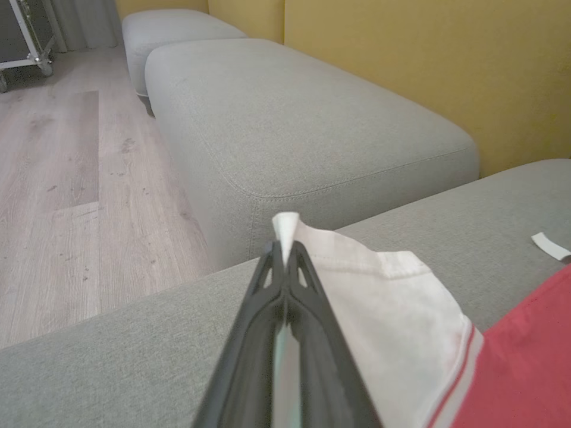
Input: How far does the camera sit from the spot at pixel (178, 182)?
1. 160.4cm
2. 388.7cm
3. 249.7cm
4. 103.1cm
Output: 4
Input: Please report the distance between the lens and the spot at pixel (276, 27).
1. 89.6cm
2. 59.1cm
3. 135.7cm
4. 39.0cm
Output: 3
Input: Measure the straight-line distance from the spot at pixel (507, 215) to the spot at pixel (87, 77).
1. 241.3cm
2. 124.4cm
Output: 1
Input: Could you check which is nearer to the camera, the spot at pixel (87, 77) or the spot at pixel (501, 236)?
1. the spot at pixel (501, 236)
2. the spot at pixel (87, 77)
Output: 1
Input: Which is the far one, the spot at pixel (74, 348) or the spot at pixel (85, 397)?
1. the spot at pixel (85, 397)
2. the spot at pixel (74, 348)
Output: 2
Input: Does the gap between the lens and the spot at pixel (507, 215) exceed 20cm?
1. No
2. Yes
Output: 2
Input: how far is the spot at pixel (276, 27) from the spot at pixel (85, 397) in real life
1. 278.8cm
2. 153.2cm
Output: 2
